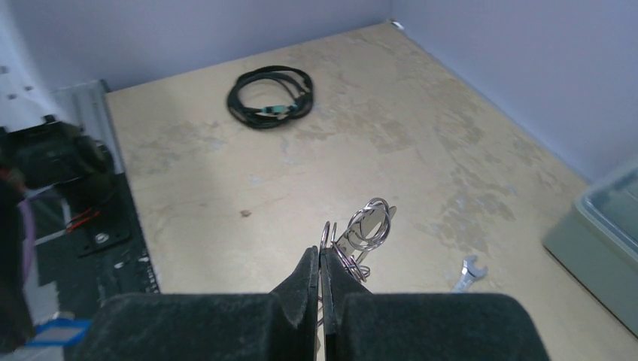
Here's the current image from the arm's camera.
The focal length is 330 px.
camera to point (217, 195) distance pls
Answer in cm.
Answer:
The camera sees point (217, 195) at a depth of 52.1 centimeters.
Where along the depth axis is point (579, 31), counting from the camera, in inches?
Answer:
From the viewpoint of this photo, point (579, 31) is 21.0 inches away.
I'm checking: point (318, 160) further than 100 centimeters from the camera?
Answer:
No.
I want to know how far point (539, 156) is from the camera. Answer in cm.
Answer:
From the lens, point (539, 156) is about 61.6 centimeters away.
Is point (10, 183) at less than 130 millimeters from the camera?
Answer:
No.
